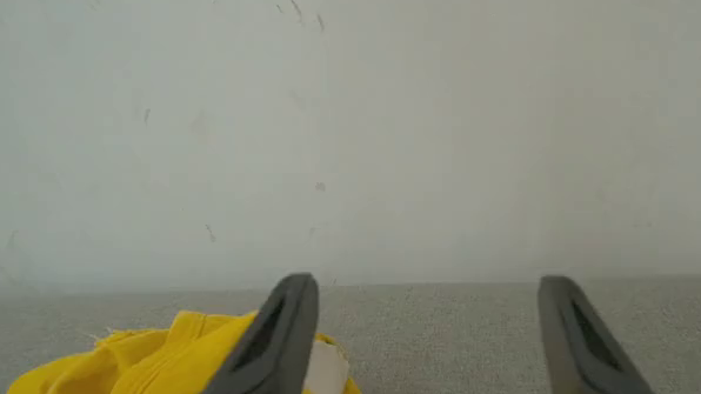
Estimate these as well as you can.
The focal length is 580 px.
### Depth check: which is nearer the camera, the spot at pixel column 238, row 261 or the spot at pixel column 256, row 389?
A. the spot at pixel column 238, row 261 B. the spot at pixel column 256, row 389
B

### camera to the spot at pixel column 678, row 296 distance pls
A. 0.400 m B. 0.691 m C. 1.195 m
A

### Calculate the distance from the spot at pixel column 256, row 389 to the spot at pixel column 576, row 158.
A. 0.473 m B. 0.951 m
A

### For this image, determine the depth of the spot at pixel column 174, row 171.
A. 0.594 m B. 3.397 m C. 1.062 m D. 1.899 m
A

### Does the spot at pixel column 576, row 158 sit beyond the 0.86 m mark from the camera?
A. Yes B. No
B

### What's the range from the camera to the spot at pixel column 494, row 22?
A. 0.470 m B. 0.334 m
A

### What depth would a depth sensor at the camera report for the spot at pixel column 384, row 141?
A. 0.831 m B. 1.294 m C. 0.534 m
C

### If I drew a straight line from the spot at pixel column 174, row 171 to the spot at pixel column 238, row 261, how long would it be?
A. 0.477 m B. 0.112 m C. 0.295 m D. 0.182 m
B

